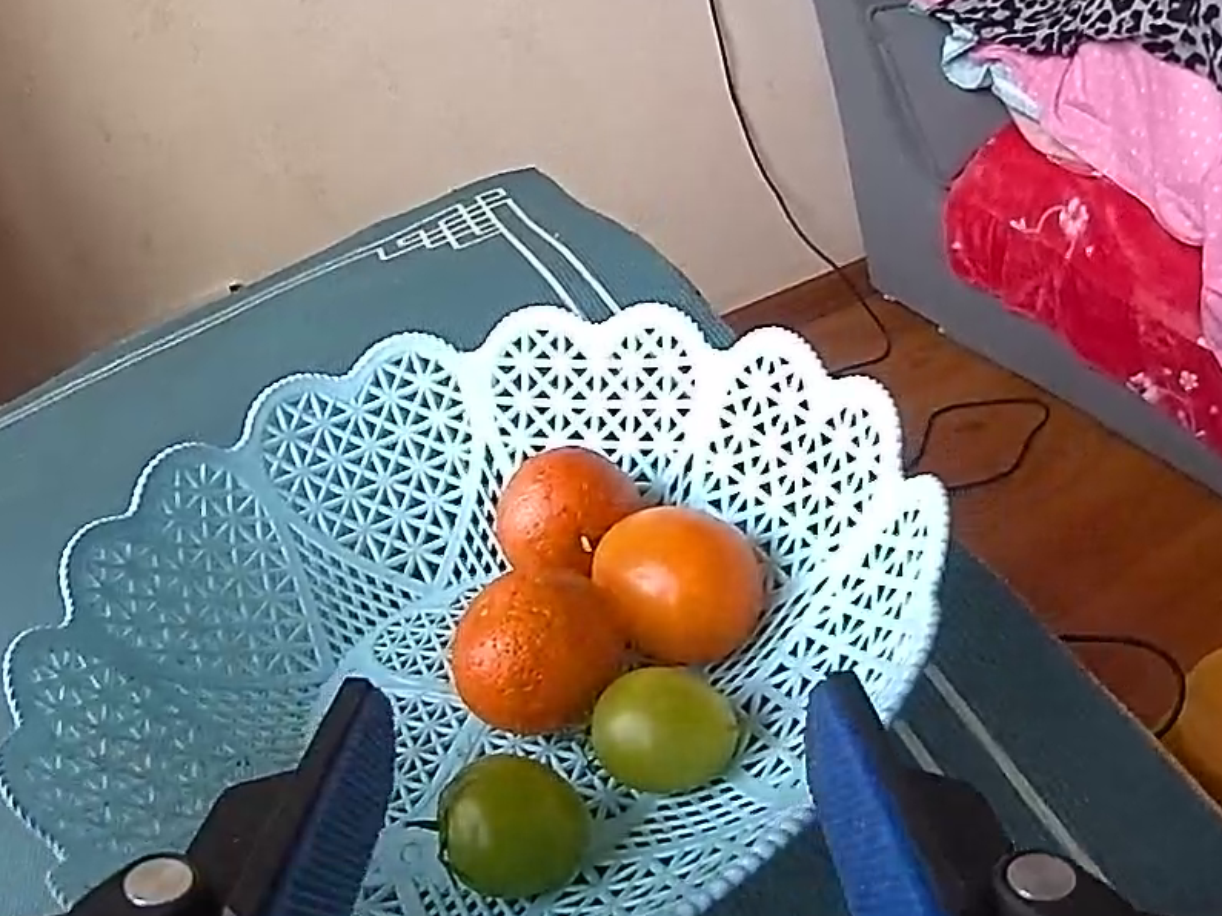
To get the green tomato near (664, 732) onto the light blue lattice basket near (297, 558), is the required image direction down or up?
up
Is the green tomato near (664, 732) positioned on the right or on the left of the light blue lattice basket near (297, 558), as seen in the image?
right
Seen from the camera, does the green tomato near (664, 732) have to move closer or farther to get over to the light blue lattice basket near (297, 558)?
farther
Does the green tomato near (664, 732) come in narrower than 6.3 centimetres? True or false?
true
